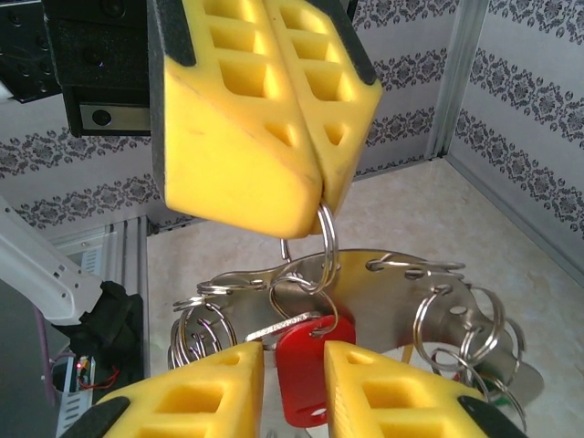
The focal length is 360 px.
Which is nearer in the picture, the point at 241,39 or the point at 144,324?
the point at 241,39

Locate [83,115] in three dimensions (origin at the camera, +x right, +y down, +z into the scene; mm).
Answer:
(-74, -38, 126)

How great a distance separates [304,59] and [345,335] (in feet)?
0.292

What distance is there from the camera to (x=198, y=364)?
0.251ft

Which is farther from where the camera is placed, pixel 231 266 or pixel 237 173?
pixel 231 266

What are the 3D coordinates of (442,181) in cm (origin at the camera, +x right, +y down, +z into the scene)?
(33.7, -9.4, 80.5)

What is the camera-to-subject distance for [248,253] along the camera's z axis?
700 mm

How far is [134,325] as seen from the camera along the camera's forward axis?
590 mm

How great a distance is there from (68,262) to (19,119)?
32.2cm

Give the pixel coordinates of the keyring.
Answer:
(419, 330)

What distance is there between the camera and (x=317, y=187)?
0.068 m

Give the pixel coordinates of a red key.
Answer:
[315, 374]

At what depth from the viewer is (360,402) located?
6.2 cm

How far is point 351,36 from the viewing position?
0.094m

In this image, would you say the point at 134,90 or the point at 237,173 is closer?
the point at 237,173

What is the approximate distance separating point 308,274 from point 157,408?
0.070 meters

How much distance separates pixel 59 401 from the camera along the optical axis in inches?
20.67

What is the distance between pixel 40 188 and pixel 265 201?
2.548 feet

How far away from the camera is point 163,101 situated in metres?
0.072
